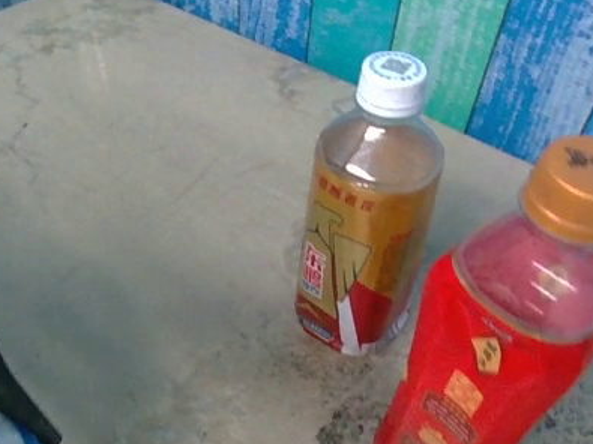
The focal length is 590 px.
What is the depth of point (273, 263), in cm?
42.9
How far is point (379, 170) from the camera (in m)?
0.28
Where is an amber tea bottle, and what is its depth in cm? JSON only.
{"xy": [364, 242], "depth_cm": 30.0}
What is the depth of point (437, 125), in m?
0.54
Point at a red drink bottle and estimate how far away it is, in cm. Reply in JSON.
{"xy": [487, 384], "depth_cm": 21.7}
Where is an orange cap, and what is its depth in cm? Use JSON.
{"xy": [584, 186], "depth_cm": 16.1}
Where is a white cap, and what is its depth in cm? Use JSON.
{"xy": [392, 81], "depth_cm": 25.5}
